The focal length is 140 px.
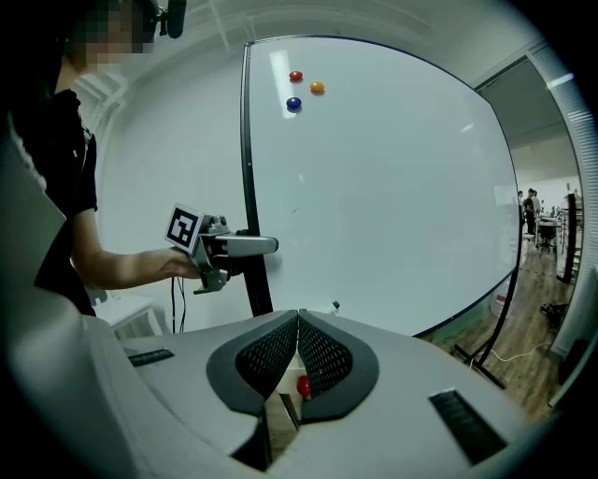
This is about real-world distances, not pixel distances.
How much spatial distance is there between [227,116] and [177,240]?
3.111 feet

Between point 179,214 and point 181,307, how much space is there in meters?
0.89

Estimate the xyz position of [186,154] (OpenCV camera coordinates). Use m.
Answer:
(-0.726, -0.534, 0.687)

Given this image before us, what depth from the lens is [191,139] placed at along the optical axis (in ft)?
2.23

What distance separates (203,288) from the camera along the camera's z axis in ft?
0.76

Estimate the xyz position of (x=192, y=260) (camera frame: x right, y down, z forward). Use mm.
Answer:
(-178, 38, 203)

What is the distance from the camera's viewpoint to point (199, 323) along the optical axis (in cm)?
73.1

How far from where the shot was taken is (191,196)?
71.3 centimetres

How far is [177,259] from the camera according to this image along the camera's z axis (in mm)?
205

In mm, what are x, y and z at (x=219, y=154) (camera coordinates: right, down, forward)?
(-469, -485, 692)

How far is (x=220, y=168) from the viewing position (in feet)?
2.29

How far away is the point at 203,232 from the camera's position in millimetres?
215

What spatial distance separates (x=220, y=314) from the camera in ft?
2.35

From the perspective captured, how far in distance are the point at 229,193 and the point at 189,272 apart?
61.4 cm

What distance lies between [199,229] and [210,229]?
26 mm

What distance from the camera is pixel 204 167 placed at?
0.70 meters
